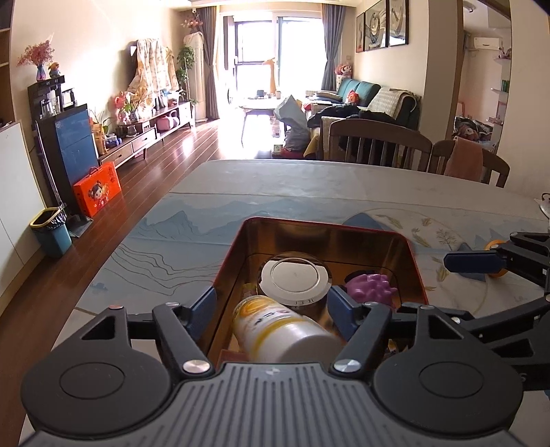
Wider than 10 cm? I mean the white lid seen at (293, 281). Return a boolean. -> False
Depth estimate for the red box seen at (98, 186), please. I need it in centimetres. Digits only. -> 181
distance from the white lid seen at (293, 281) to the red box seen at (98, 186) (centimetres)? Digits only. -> 219
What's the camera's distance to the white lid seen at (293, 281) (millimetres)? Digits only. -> 250
